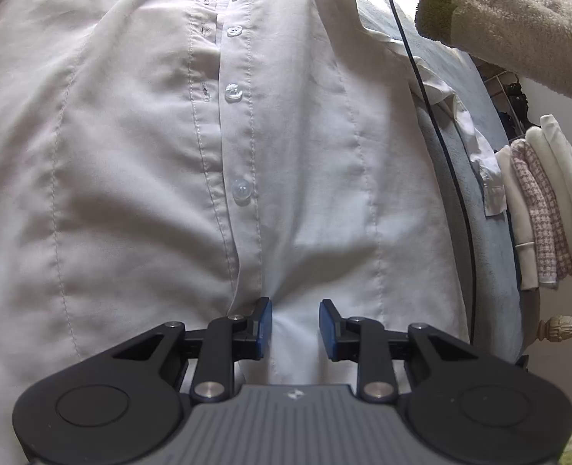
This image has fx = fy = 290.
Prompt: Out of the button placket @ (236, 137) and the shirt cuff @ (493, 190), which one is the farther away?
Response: shirt cuff

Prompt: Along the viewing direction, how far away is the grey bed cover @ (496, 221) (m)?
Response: 0.43

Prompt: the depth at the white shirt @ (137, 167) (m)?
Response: 0.15

